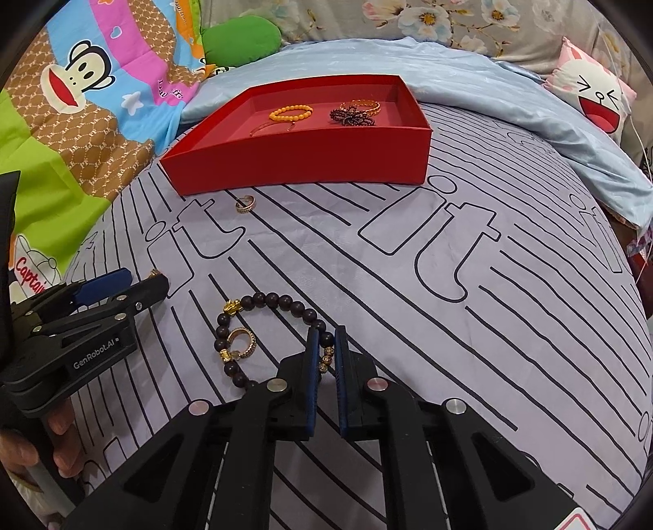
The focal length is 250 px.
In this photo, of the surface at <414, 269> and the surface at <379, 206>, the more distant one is the surface at <379, 206>.
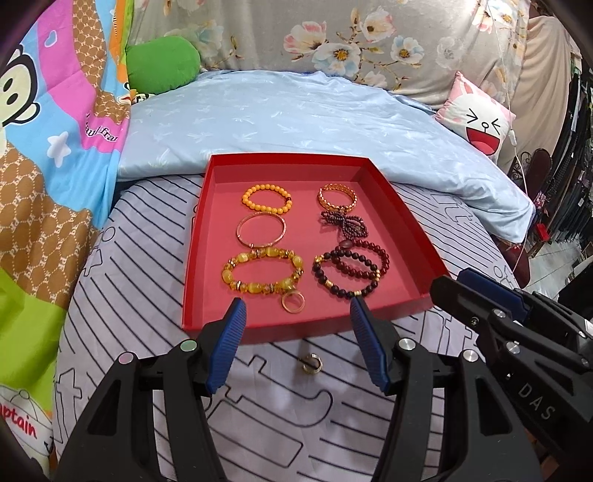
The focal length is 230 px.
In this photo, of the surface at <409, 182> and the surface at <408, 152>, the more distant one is the surface at <408, 152>.
